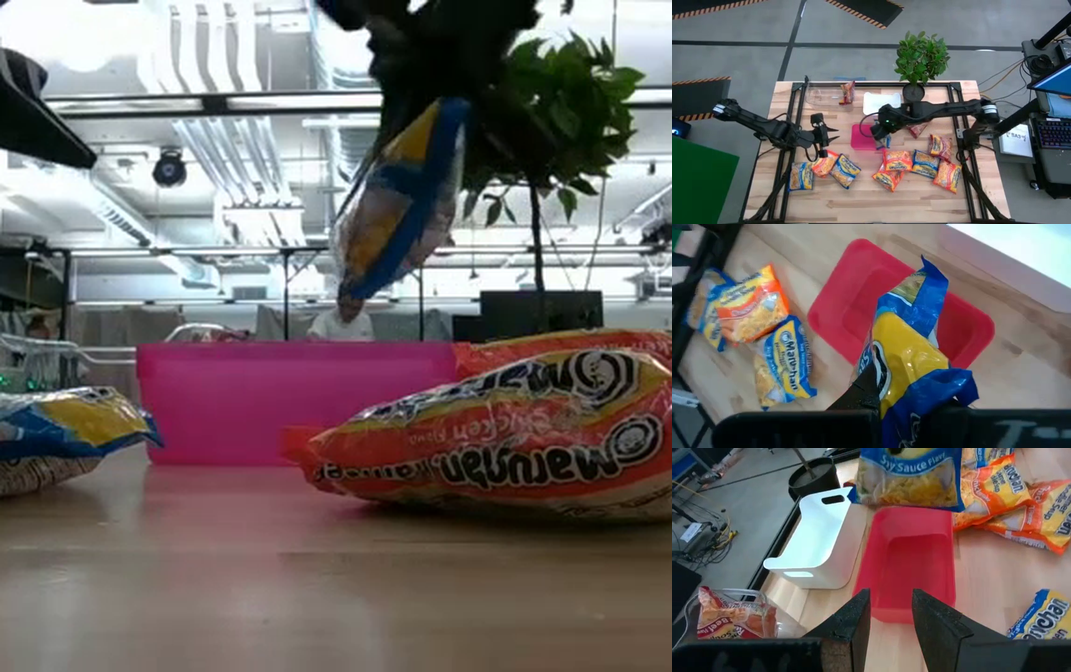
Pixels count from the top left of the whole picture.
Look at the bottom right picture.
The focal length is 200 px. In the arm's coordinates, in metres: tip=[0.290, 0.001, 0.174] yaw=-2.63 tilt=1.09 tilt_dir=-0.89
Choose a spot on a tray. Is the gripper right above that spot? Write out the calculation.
Tray: pixel (912, 566)
Spot straight below the gripper: (929, 671)
Gap right in the image ≈ 0.000 m
Gap up in the image ≈ 0.157 m
Image right, in the arm's axes = (cos(yaw), sin(yaw)) = (cos(-2.63), sin(-2.63)) = (-0.872, -0.490)
Image up, in the arm's axes = (-sin(yaw), cos(yaw)) = (0.490, -0.872)
Move = gap right × image right + gap up × image up = 0.000 × (-0.872, -0.490) + 0.157 × (0.490, -0.872) = (0.077, -0.137) m
Target = tip + move = (0.290, 0.001) + (0.077, -0.137) = (0.367, -0.136) m
Distance to move = √(0.077² + (-0.137)²) = 0.157 m
Lined up (within 0.02 m)? 0.157 ≥ 0.02, so no
